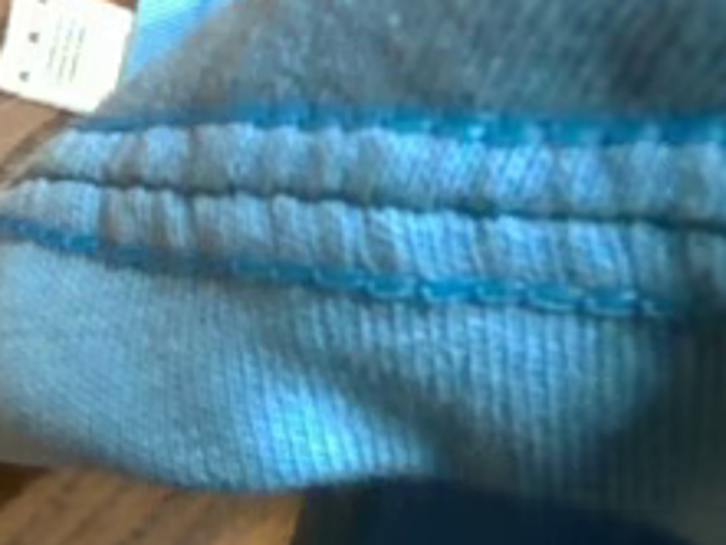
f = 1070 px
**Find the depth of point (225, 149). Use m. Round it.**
It's 0.06 metres away.

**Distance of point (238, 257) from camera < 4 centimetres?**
no

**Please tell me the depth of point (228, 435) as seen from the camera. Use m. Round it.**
Roughly 0.07 metres.

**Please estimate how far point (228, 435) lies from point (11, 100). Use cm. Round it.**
15 centimetres or so.

